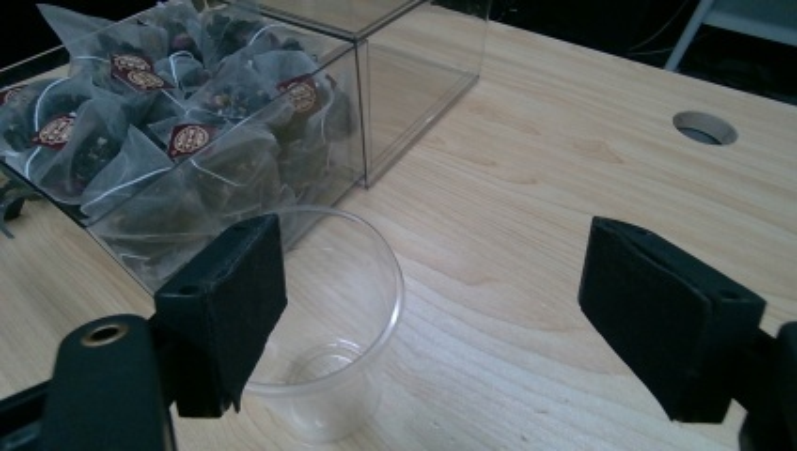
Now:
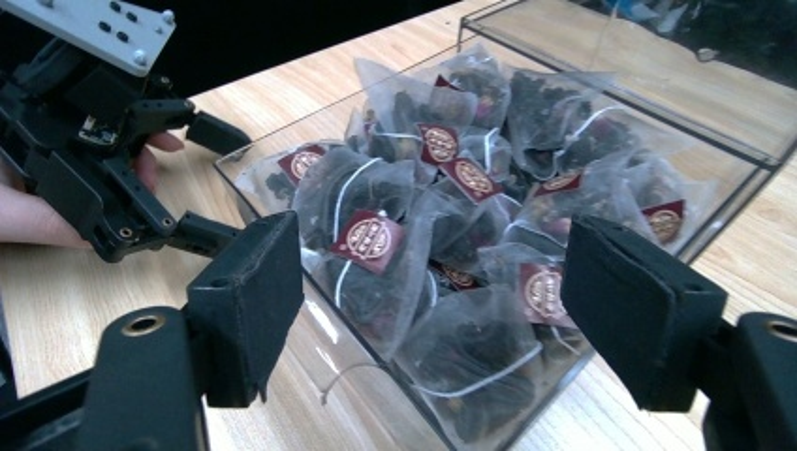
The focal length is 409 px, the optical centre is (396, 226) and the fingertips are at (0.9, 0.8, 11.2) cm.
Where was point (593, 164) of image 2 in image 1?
[231, 55]
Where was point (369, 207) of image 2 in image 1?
[64, 112]
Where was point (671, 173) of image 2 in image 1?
[306, 60]
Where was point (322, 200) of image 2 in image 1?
[21, 112]
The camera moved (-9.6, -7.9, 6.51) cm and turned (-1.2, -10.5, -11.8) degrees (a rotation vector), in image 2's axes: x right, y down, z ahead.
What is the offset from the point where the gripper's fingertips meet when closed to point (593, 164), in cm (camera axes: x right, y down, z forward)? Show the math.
Same point in image 1: (231, 55)
Lens distortion: small
With the camera's turn undone = (231, 55) rotated by (1.2, 10.5, 11.8) degrees = (348, 32)
Shift in x = 348 - 593 = -245 px
Pixels from centre = 348 - 396 = -48 px
Depth = (focal length × move right - pixels from centre × move ahead) / shift = (409 × (-9.6) - (-48) × 6.51) / (-245) = (-3926.4 - (-312.48)) / (-245) = -3613.92 / (-245) = 14.8 cm
Right of the camera = (x - centre x) × depth / focal length = (593 - 396) × 14.8 / 409 = 7.1 cm
Down from the camera = (y - centre y) × depth / focal length = (164 - 226) × 14.8 / 409 = -2.2 cm
Offset = (right, down, depth) - fingertips = (7.1, -2.2, 14.8) - (0.9, 0.8, 11.2) = (6.2, -3.0, 3.6) cm
Between the fingers? no
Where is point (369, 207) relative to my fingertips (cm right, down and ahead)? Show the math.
Same point in image 1: (64, 112)
Lens distortion: small
With the camera's turn undone = (64, 112) rotated by (1.2, 10.5, 11.8) degrees = (198, 64)
Shift in x = 198 - 369 = -171 px
Pixels from centre = 198 - 396 = -198 px
Depth = (focal length × move right - pixels from centre × move ahead) / shift = (409 × (-9.6) - (-198) × 6.51) / (-171) = (-3926.4 - (-1288.98)) / (-171) = -2637.42 / (-171) = 15.4 cm
Right of the camera = (x - centre x) × depth / focal length = (369 - 396) × 15.4 / 409 = -1.0 cm
Down from the camera = (y - centre y) × depth / focal length = (207 - 226) × 15.4 / 409 = -0.7 cm
Offset = (right, down, depth) - fingertips = (-1.0, -0.7, 15.4) - (0.9, 0.8, 11.2) = (-1.9, -1.5, 4.2) cm
Between the fingers? no
